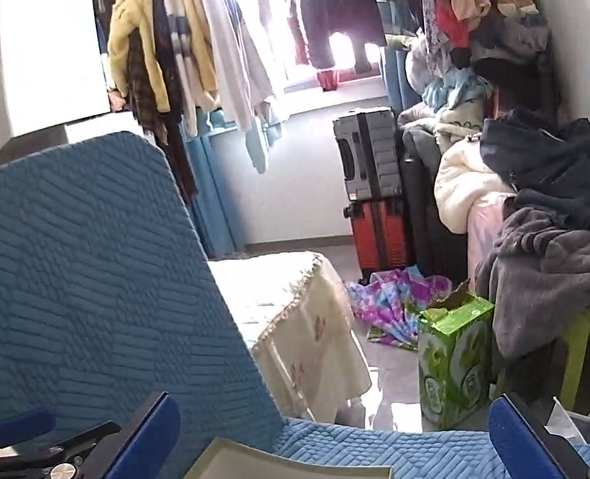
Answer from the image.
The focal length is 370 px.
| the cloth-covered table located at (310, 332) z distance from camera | 0.79 m |
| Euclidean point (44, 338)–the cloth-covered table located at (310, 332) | 0.58 m |
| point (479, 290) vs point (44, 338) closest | point (44, 338) |
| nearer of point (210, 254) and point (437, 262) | point (437, 262) |
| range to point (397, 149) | 1.52 m |
